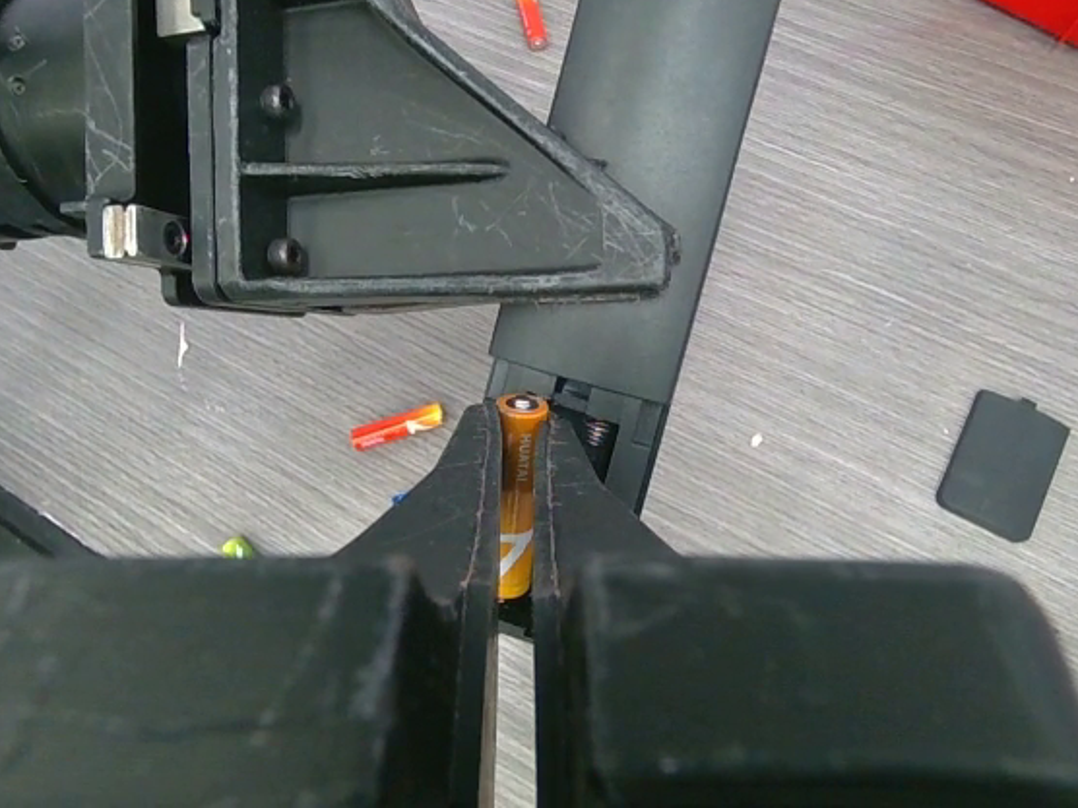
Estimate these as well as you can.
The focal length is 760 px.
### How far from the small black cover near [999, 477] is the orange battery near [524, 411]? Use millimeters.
Measured in 3D, the distance from the orange battery near [524, 411] to the small black cover near [999, 477] is 267 millimeters.

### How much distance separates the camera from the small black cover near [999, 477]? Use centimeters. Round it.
The estimated depth of the small black cover near [999, 477] from the camera is 32 centimeters.

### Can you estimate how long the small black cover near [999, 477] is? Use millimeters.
The longest visible dimension of the small black cover near [999, 477] is 58 millimeters.

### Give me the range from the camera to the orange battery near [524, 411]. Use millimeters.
The distance between the lens and the orange battery near [524, 411] is 141 millimeters.

